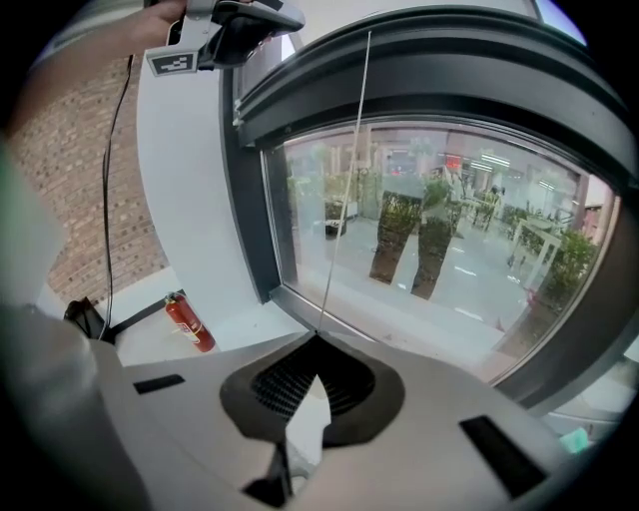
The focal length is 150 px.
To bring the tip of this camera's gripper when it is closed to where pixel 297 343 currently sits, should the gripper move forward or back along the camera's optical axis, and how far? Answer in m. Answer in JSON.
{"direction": "back", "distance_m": 0.021}

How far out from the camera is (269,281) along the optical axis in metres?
0.630

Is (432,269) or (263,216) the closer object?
(432,269)

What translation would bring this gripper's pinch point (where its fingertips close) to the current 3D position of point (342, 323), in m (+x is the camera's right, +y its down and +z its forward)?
(0.095, 0.185, 0.404)

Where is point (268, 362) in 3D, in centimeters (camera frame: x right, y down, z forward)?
(-2.4, 4.9, 6.1)

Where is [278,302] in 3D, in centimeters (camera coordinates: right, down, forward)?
(-17.3, 19.6, 62.3)

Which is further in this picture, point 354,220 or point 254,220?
point 254,220

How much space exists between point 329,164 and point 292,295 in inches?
19.94

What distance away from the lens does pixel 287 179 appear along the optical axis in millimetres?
485

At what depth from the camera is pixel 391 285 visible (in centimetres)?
38.0

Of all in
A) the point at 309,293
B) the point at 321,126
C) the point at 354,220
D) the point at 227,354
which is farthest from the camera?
the point at 309,293

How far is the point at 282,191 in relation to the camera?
0.519 meters

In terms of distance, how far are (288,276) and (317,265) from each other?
17.3 centimetres

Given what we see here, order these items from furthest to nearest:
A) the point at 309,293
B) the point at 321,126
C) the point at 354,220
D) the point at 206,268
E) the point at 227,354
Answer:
the point at 309,293
the point at 206,268
the point at 354,220
the point at 321,126
the point at 227,354

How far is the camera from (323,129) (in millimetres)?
275

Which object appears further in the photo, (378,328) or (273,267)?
(273,267)

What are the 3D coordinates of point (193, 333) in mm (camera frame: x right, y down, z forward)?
(-705, 431, 654)

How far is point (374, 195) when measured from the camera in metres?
0.324

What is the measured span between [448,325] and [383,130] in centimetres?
48.8

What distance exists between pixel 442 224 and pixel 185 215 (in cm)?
65.9

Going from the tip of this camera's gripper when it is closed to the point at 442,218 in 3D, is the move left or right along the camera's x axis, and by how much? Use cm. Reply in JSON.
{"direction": "right", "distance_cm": 25.6}

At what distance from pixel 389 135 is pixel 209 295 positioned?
714mm

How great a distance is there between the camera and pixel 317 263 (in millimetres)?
542

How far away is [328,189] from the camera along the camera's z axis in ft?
1.339

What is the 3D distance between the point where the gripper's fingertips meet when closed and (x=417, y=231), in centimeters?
31.0

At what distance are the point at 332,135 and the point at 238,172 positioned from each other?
0.305 m

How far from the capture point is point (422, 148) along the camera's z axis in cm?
21.3
